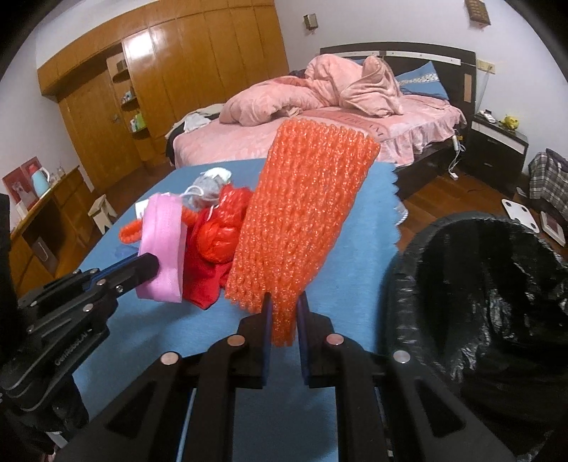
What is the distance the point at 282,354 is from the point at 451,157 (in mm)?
1684

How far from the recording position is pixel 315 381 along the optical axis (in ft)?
0.207

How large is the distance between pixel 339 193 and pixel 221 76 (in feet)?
10.996

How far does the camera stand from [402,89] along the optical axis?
50.26 inches

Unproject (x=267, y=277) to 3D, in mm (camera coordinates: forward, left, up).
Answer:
(117, 9, -19)

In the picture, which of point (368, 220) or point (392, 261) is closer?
point (392, 261)

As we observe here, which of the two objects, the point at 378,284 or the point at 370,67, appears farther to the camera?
the point at 370,67

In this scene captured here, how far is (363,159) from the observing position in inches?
3.90

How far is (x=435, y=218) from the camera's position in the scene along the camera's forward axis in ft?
3.065

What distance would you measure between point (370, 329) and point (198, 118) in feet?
5.673

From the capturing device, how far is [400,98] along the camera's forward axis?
114.5cm

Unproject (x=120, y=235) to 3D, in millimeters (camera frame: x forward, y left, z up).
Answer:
(200, 190, 8)

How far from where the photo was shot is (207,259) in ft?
0.763

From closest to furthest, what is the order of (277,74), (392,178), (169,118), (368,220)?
(368,220) < (392,178) < (169,118) < (277,74)

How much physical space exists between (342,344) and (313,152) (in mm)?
90

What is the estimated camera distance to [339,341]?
0.241 feet

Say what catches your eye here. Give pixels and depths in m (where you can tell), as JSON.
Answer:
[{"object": "plaid bag", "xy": [551, 181]}, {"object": "white scale", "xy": [521, 209]}, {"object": "orange foam net", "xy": [298, 209]}, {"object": "blue table", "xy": [355, 255], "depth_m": 0.233}, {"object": "nightstand", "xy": [497, 148]}, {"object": "wooden wardrobe", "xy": [178, 71], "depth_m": 1.969}]

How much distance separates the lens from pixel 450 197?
103.0cm
